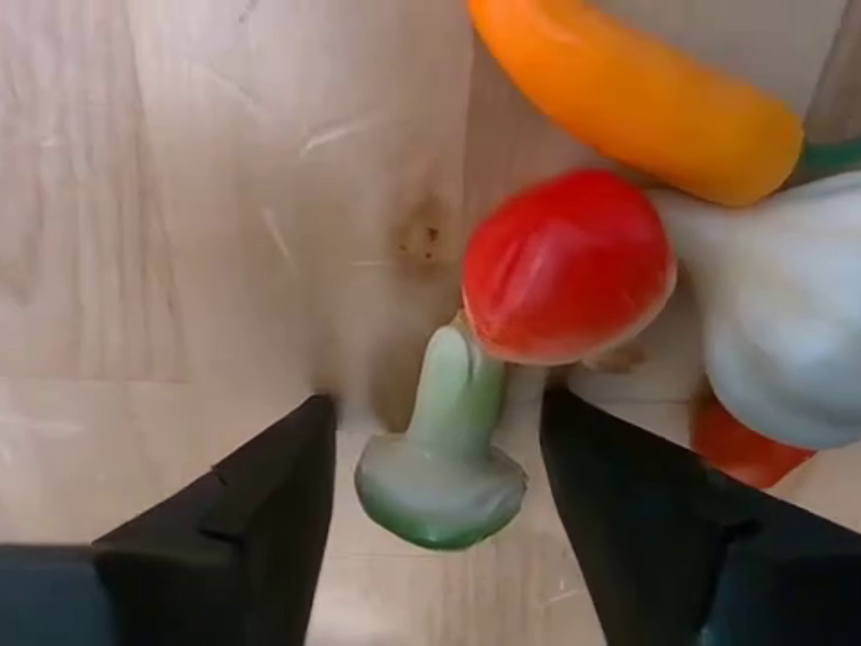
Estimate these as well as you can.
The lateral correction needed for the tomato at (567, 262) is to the right.
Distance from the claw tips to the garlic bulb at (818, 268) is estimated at 0.065 m.
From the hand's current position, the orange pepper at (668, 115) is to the right.
